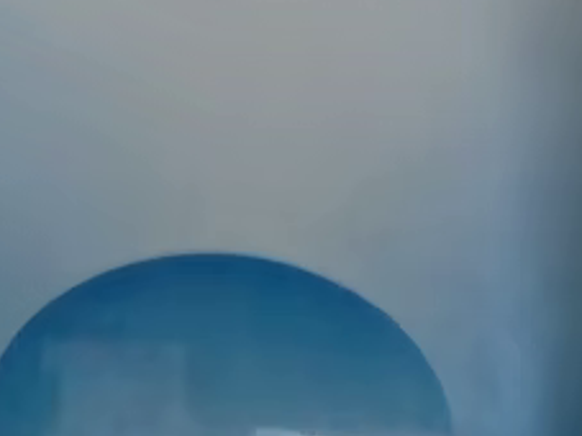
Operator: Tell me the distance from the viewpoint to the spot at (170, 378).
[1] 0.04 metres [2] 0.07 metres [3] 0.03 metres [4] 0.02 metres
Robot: 2
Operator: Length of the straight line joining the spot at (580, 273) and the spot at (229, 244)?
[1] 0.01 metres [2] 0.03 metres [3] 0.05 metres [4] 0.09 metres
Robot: 2
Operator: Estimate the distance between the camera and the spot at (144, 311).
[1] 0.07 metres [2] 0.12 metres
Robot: 1
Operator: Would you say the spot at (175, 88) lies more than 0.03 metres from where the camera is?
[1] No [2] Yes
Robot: 2
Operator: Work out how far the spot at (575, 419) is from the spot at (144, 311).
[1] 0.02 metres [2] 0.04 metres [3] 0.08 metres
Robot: 2
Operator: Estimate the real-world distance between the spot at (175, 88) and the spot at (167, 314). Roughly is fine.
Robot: 0.02 metres
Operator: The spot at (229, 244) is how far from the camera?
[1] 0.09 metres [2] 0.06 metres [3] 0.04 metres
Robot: 2
